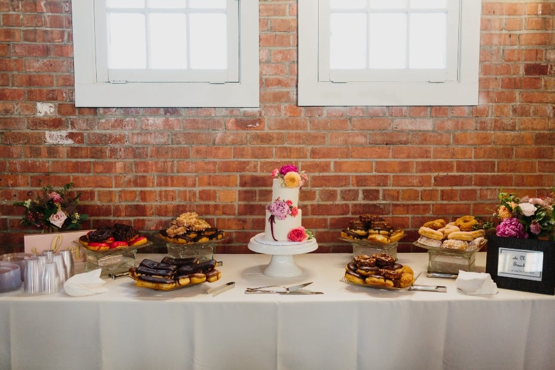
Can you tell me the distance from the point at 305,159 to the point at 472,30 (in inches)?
49.2

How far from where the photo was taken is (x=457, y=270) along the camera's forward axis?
2100 mm

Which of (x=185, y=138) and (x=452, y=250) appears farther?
(x=185, y=138)

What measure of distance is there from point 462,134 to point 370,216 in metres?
0.82

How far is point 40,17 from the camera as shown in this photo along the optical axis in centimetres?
242

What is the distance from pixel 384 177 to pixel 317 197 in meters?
0.43

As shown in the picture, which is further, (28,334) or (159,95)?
(159,95)

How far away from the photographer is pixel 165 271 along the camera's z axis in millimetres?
1840

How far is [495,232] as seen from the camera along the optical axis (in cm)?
235

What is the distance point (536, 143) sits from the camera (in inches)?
100

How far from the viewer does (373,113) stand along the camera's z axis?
2500 mm

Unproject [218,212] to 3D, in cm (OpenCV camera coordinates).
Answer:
(-36, 17, 254)

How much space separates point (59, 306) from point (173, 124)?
118cm

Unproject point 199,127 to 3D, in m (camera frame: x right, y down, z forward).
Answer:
(-0.47, -0.34, 2.49)

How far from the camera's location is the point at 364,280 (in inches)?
73.2

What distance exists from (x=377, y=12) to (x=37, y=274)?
2.27 metres

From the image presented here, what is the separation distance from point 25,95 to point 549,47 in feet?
10.3

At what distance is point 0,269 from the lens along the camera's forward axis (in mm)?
1873

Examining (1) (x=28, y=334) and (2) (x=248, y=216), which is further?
(2) (x=248, y=216)

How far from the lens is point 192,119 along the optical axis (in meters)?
2.48

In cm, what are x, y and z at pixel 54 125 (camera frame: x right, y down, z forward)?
(-133, -35, 247)
